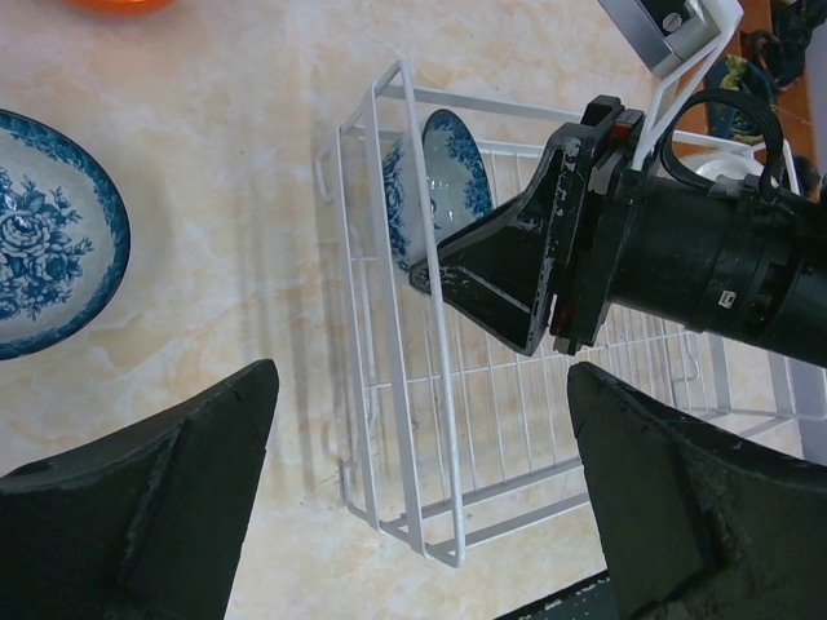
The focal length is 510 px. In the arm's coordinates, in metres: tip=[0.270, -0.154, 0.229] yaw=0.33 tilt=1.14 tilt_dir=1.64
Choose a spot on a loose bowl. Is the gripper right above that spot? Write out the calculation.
Loose bowl: at (39, 247)
Spot straight below the gripper: (268, 395)
Gap right in the picture ≈ -0.132 m
Gap up in the picture ≈ 0.077 m
Picture right, in the arm's axes = (cos(yaw), sin(yaw)) = (cos(0.33), sin(0.33)) = (0.946, 0.324)
Picture up, in the arm's axes = (-sin(yaw), cos(yaw)) = (-0.324, 0.946)
Move = gap right × picture right + gap up × picture up = -0.132 × (0.946, 0.324) + 0.077 × (-0.324, 0.946) = (-0.150, 0.030) m
Goal = tip + move = (0.270, -0.154) + (-0.150, 0.030) = (0.120, -0.124) m
Distance to move = √((-0.150)² + 0.030²) = 0.153 m
Lined up (within 0.02 m)? 0.153 ≥ 0.02, so no
